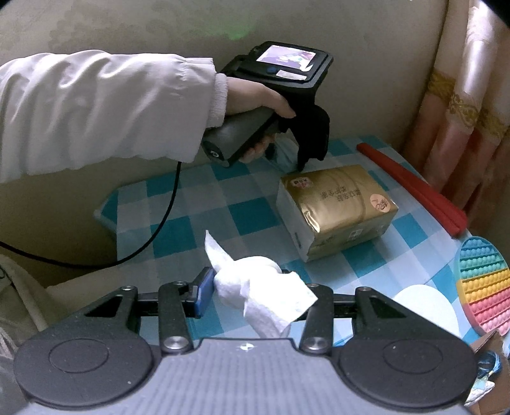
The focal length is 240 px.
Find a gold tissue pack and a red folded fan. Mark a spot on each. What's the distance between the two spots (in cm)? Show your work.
Gold tissue pack: pixel (338, 207), depth ≈ 25.7 cm
Red folded fan: pixel (411, 188), depth ≈ 36.4 cm
Difference in the image plane ≈ 20.7 cm
Depth difference = 36.4 − 25.7 = 10.7 cm
Distance = √(difference in the image plane² + depth difference²) = √(20.7² + 10.7²) = 23.3 cm
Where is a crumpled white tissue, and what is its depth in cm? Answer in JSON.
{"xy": [258, 290], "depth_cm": 9.2}
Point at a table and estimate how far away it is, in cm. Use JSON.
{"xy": [249, 220], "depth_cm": 32.3}
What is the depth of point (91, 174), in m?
0.32
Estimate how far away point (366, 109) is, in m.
0.43
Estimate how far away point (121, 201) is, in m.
0.34
